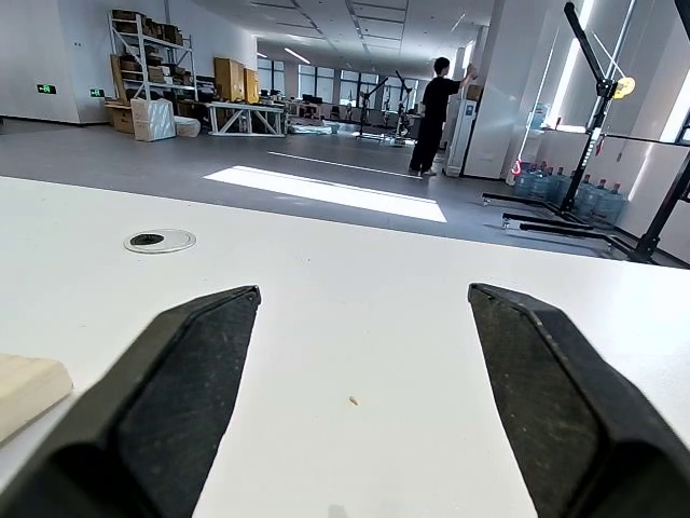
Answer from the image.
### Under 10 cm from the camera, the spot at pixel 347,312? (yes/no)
No.

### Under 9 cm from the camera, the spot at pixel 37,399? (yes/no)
No.

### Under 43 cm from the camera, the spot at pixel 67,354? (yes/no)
Yes.

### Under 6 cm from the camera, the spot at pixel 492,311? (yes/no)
No.

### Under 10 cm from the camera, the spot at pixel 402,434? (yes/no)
No.

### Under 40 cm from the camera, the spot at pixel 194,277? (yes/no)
Yes.

